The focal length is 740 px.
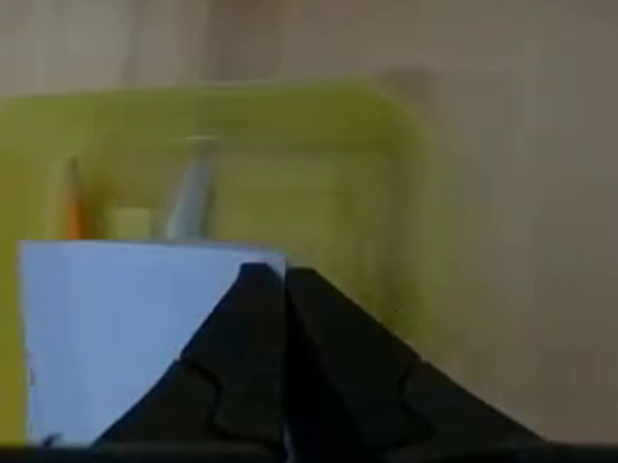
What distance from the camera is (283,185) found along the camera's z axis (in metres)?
0.21

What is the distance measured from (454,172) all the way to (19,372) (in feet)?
0.46

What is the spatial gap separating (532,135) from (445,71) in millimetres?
28

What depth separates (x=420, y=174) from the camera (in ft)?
0.65

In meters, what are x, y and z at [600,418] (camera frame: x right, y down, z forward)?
(0.066, 0.043, 0.182)

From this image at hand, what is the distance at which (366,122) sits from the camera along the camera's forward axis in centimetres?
20.5

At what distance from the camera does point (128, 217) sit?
0.22 meters

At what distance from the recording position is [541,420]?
0.19 meters

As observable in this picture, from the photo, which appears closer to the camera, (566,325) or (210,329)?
(210,329)

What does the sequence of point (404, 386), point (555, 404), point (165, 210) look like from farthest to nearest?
point (165, 210), point (555, 404), point (404, 386)

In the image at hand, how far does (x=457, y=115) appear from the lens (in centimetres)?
19.8

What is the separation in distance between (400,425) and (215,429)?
0.62 inches

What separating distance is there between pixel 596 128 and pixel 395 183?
0.05 metres

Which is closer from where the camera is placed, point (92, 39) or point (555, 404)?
point (555, 404)

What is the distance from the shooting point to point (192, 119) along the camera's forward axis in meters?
0.22

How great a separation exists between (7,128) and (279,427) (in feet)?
0.69

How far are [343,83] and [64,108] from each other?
9.4cm

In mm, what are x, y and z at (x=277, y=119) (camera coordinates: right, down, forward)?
(-10, -32, 213)

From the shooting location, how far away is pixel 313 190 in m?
0.21

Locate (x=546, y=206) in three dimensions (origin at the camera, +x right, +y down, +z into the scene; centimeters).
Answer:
(5.7, -0.6, 19.0)

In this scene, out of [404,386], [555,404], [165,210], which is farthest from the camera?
[165,210]

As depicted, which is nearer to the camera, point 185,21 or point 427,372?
point 427,372

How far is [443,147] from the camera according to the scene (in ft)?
0.65
